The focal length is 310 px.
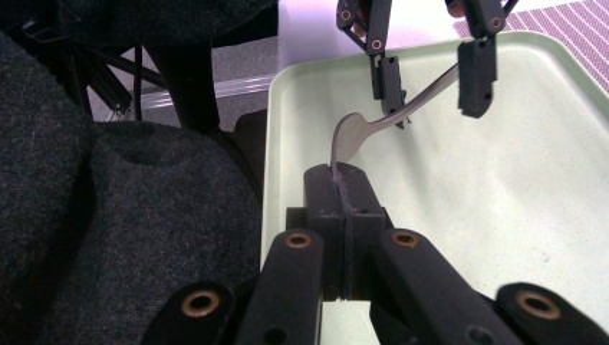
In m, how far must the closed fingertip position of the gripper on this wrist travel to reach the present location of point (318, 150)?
0.155

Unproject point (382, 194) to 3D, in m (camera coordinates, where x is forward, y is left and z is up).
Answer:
(0.232, -0.058, -0.017)

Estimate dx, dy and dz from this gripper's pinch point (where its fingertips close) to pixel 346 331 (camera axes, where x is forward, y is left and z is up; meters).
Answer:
(0.072, -0.017, -0.088)

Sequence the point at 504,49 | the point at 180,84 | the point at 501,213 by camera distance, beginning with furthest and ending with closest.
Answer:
the point at 180,84
the point at 504,49
the point at 501,213

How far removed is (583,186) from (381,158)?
5.33 inches

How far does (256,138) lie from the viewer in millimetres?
374

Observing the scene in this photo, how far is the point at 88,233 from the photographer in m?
0.201

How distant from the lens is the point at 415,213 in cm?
21.9

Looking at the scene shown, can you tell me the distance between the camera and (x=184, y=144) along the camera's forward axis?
0.315 metres

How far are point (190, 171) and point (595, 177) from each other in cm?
30.5

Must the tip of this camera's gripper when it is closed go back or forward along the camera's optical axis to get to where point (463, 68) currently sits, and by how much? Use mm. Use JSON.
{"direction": "forward", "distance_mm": 66}

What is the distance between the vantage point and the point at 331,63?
12.41 inches

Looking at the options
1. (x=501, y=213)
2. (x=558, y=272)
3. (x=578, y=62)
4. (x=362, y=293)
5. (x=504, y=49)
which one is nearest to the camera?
(x=362, y=293)

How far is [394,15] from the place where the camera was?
0.362 metres

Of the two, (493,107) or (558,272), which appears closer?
(558,272)

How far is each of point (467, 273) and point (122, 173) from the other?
9.62 inches

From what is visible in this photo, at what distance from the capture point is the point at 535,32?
0.936ft

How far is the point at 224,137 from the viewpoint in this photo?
384mm

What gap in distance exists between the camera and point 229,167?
0.318m

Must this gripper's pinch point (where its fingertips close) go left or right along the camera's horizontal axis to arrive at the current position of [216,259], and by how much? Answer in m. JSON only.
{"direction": "left", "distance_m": 0.073}

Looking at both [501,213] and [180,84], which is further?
[180,84]

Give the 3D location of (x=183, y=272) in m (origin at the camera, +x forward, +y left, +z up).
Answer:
(0.208, 0.081, -0.067)

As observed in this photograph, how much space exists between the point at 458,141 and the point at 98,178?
0.888 ft

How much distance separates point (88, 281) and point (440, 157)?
0.830ft

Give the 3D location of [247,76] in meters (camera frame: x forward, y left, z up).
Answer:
(1.468, 0.264, 0.448)

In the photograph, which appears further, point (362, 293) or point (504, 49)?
point (504, 49)

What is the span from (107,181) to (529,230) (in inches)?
11.27
